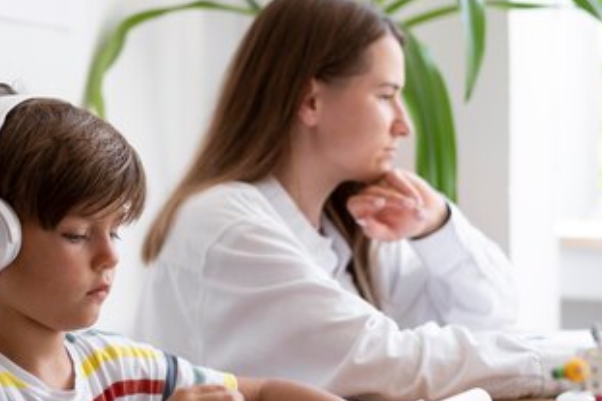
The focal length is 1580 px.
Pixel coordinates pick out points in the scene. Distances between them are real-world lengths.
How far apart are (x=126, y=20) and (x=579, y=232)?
47.5 inches

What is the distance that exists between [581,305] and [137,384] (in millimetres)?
2058

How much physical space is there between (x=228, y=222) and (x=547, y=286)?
151 cm

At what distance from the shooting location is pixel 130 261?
9.07ft

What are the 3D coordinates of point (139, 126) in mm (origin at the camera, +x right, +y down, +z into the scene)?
(-287, -132, 2820)

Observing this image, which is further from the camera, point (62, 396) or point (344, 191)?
point (344, 191)

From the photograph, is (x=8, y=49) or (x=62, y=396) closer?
(x=62, y=396)

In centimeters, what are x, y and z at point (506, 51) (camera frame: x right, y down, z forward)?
(38, -28, 295)

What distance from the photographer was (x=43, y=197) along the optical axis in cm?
139

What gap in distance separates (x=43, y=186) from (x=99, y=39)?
134 centimetres

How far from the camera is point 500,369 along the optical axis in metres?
1.75

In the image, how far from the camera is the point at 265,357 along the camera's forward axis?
1831 millimetres

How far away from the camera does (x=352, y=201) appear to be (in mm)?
2156

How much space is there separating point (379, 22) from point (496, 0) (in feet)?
2.73

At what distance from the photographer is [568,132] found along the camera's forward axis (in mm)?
3583

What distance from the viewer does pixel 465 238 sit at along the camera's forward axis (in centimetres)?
224

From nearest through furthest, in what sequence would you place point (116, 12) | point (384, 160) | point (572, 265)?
point (384, 160), point (116, 12), point (572, 265)

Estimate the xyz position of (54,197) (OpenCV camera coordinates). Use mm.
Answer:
(-216, -3, 1387)

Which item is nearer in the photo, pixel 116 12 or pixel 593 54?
pixel 116 12

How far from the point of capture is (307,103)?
6.83 ft

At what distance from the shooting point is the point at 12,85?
60.5 inches

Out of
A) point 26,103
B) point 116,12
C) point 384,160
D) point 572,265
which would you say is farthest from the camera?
point 572,265

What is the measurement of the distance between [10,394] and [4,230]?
0.53 ft
